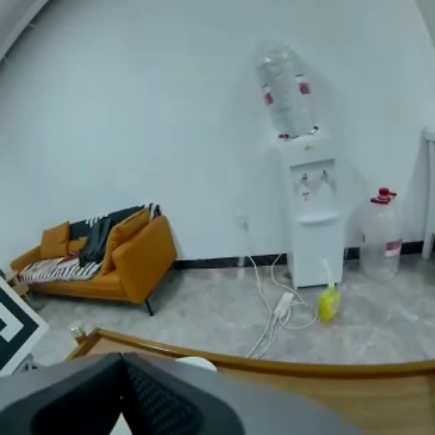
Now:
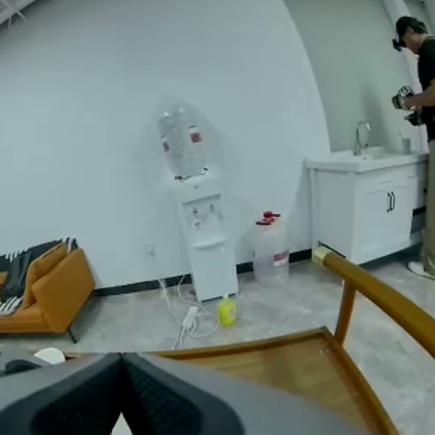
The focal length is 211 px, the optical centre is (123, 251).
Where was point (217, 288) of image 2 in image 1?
[317, 274]
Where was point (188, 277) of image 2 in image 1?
[283, 257]
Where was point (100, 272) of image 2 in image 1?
[182, 242]
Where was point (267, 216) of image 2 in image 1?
[383, 193]
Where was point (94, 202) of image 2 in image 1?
[182, 164]
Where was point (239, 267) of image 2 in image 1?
[347, 252]
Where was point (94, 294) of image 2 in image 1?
[175, 266]
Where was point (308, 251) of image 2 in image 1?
[419, 243]
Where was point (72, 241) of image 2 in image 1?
[155, 207]
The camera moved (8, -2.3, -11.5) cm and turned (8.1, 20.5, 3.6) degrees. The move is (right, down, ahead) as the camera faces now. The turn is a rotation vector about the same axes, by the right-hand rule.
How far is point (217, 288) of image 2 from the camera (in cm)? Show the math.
Same point in image 1: (317, 274)
Lens distortion: too large to triangulate
Depth ≈ 137.2 cm
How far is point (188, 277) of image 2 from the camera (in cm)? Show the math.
Same point in image 1: (283, 257)
Lens distortion: too large to triangulate
Depth ≈ 168.1 cm
